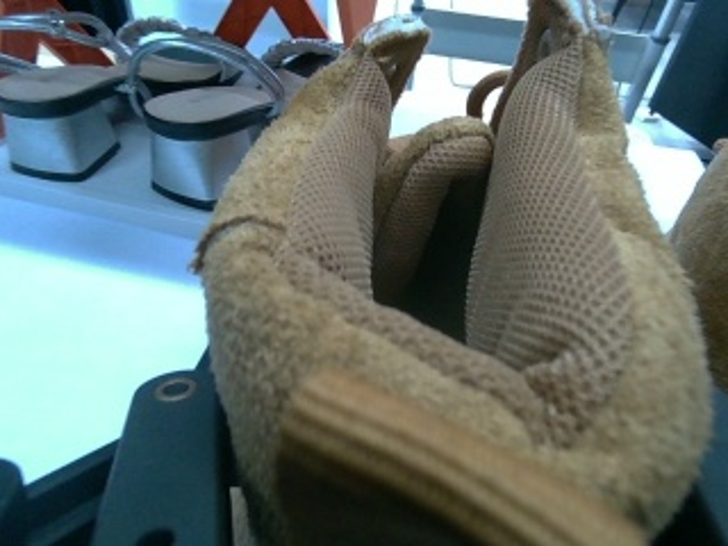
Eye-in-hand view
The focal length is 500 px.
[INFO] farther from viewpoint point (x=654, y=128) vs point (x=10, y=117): Point (x=654, y=128)
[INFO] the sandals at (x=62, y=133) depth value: 28.5 centimeters
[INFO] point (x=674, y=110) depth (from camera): 173.2 centimeters
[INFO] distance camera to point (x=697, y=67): 162.3 centimeters
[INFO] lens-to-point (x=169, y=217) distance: 28.2 centimeters
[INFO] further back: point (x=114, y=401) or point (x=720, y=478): Point (x=114, y=401)
